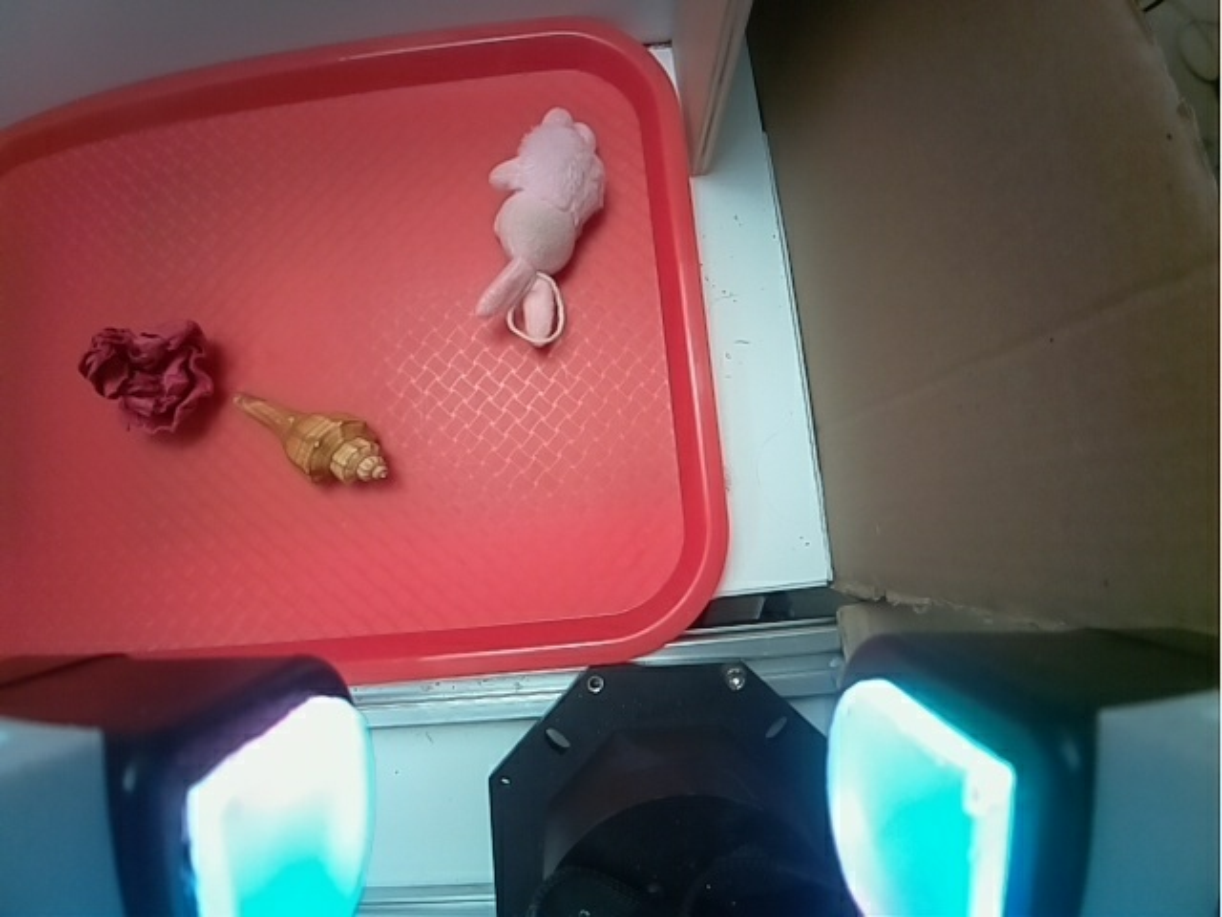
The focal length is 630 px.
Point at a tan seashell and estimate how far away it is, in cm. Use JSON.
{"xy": [327, 444], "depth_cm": 27.9}
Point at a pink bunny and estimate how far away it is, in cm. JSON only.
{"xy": [545, 214], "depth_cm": 27.6}
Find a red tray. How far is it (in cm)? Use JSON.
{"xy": [697, 476], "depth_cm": 28.8}
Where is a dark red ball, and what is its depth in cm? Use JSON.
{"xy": [146, 371], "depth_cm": 28.7}
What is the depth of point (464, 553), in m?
0.297
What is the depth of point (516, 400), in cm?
30.2
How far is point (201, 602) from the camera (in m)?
0.299
